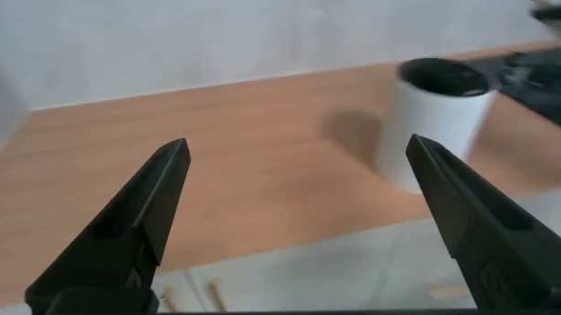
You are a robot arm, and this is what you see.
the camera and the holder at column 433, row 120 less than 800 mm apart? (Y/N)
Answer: Y
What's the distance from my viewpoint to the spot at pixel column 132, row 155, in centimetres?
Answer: 63.1 cm from the camera.
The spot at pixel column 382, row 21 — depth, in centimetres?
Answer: 86.8 cm.
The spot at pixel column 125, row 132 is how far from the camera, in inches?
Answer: I'd estimate 27.7 in.
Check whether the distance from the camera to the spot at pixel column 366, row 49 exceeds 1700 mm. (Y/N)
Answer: N
